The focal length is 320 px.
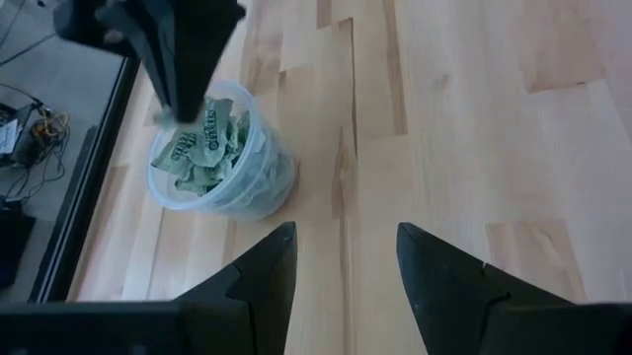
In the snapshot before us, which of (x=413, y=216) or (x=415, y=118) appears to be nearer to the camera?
(x=413, y=216)

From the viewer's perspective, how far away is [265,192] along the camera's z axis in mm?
246

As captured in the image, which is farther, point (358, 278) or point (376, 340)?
point (358, 278)

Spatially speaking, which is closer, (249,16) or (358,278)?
(358,278)

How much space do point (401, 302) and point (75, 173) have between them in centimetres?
257.9

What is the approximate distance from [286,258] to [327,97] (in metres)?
0.25

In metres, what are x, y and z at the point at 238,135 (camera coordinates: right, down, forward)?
(-0.061, -0.034, 0.243)

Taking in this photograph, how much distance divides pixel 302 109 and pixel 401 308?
7.89 inches

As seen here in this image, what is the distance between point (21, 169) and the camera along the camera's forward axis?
8.241 feet

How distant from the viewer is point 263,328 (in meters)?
0.07

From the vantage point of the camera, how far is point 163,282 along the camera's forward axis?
12.33 inches

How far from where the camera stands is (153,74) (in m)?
0.19

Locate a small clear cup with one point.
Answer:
(222,162)

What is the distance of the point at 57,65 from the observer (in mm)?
2972

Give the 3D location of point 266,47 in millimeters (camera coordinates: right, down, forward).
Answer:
(-63, -158, 380)

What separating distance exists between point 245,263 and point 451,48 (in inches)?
10.56

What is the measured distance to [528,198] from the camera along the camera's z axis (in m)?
0.20

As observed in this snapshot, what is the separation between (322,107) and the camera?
1.007ft
